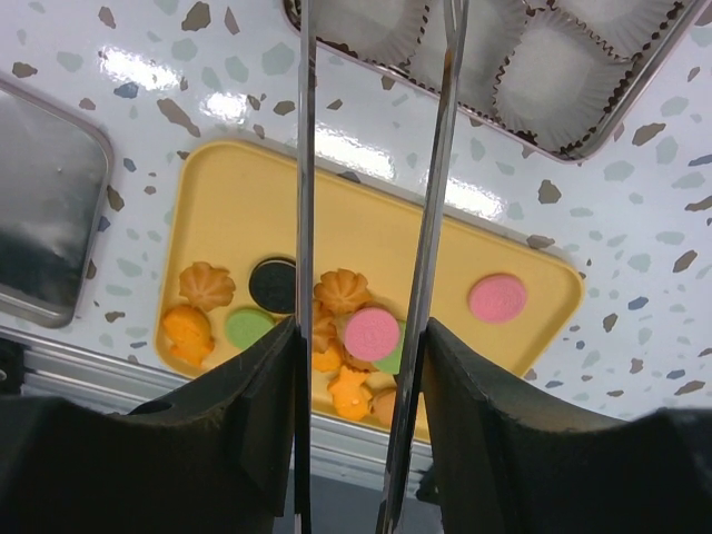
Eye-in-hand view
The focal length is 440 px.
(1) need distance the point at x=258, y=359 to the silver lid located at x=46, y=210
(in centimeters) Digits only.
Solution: 30.4
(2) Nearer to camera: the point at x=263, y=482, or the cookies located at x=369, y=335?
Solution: point at x=263, y=482
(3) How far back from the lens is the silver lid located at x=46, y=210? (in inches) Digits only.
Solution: 12.4
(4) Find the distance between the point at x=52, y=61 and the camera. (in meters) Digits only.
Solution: 0.263
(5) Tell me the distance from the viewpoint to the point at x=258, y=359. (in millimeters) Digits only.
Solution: 101
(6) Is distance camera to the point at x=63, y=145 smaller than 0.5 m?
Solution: yep
